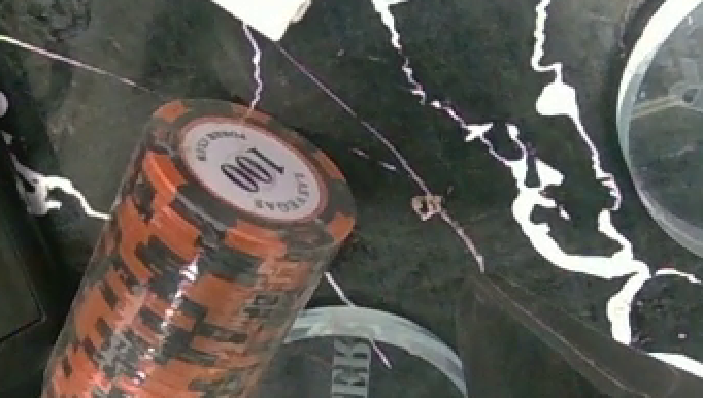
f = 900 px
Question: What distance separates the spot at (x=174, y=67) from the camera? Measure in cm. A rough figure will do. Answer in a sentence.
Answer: The photo places the spot at (x=174, y=67) at a depth of 17 cm.

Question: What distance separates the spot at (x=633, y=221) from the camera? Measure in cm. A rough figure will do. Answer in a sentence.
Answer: The photo places the spot at (x=633, y=221) at a depth of 18 cm.

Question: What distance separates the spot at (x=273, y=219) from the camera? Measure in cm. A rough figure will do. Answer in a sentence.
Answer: The photo places the spot at (x=273, y=219) at a depth of 15 cm.

